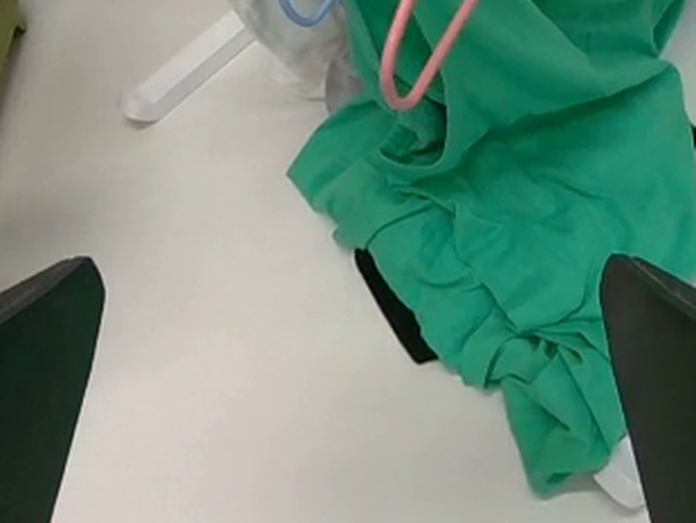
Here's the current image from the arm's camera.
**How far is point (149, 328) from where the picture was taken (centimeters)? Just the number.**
63.0

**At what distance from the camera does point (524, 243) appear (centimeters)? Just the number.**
53.5

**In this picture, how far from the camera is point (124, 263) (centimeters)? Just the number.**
66.9

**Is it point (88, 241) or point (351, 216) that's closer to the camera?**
point (351, 216)

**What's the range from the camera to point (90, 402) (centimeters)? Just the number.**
61.3

